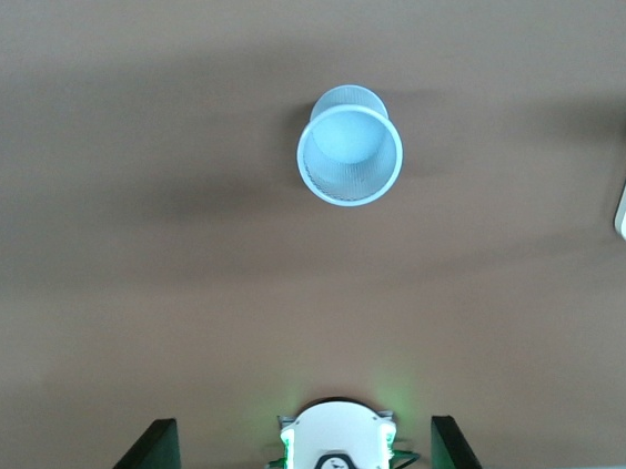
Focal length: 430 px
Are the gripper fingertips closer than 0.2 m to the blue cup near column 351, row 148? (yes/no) No
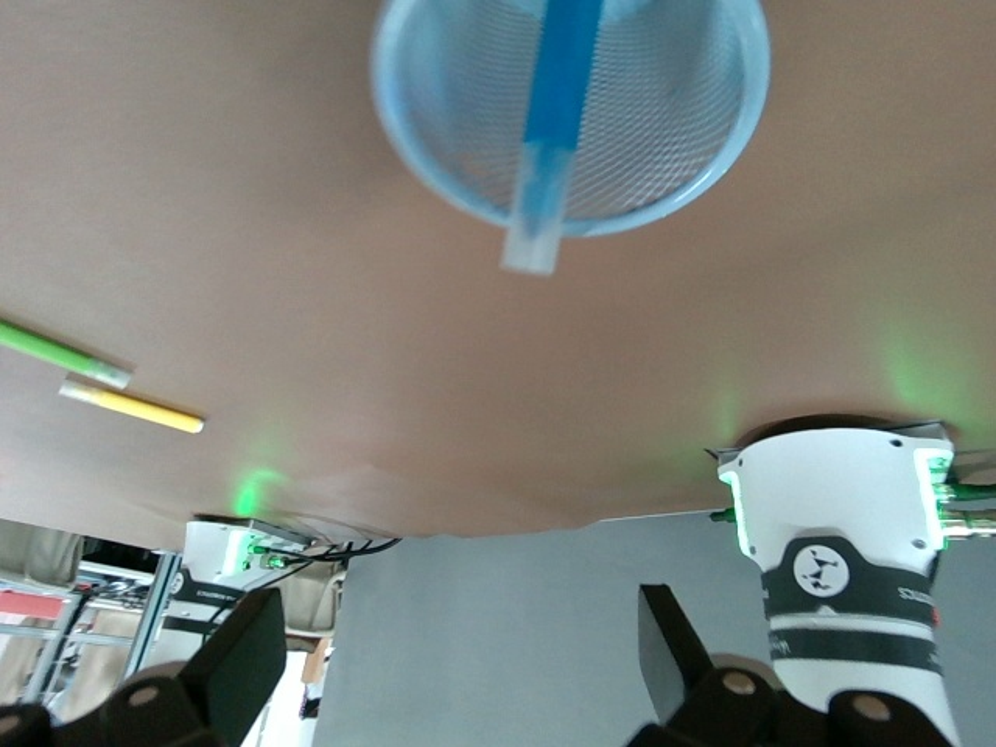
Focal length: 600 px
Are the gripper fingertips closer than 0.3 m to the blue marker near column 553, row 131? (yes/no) Yes
